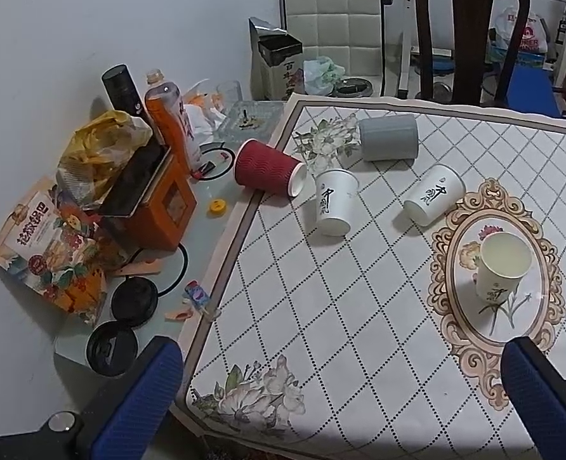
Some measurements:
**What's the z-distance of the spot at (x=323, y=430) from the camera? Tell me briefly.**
Somewhere near 41.9 cm.

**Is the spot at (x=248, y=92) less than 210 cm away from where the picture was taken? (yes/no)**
Yes

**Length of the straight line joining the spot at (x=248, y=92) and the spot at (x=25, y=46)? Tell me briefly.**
About 86.3 cm.

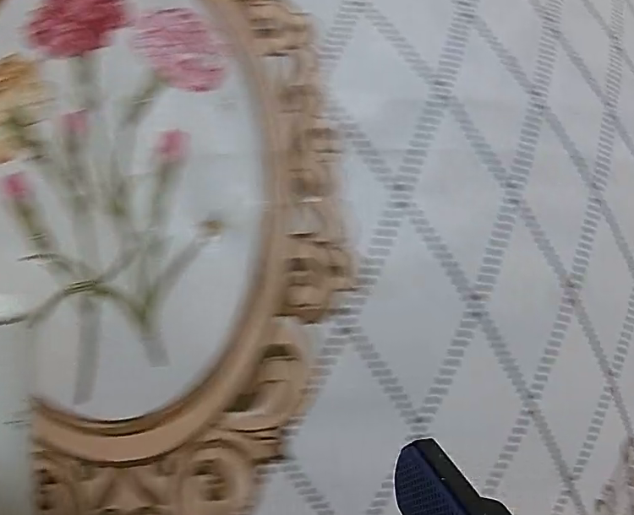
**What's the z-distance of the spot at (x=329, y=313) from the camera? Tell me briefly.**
Somewhere near 21.8 cm.

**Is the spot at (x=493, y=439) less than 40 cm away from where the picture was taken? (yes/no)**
Yes

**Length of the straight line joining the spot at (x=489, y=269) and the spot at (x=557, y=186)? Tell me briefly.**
About 6.8 cm.

